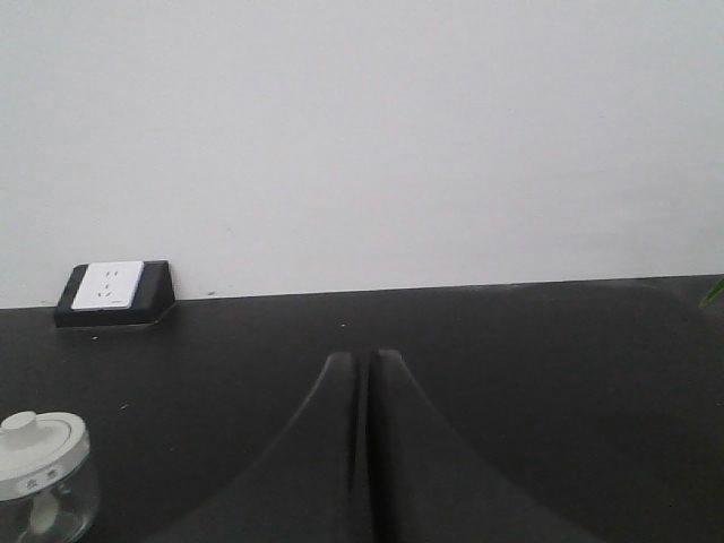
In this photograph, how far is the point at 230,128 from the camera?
2.718ft

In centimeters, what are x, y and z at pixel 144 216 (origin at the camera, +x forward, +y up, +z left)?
(87.9, 5.8, 33.9)

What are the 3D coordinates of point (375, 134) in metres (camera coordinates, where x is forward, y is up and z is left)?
(0.826, 0.176, -0.018)

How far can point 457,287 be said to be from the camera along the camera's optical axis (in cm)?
89.3

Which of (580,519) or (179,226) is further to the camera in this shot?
(179,226)

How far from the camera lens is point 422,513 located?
0.068 metres

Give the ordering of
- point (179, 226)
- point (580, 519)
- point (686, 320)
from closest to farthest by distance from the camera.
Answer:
point (580, 519) → point (686, 320) → point (179, 226)

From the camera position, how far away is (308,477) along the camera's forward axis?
0.246 ft

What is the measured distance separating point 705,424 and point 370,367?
544 millimetres

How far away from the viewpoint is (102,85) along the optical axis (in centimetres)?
81.3

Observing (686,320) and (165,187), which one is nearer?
(686,320)

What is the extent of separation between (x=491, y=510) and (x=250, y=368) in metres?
0.641

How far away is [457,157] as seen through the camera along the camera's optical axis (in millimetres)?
835

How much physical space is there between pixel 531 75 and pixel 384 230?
30.5cm

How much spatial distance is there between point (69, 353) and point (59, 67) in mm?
403

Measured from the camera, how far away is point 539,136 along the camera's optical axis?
32.37 inches

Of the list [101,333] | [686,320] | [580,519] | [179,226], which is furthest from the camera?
[179,226]

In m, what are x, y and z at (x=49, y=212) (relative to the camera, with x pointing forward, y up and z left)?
(0.882, 0.065, 0.486)

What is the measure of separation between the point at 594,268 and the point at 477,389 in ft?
1.292

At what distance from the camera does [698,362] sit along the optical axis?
64.3 cm

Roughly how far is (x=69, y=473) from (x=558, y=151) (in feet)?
2.363

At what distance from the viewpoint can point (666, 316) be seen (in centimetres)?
75.8
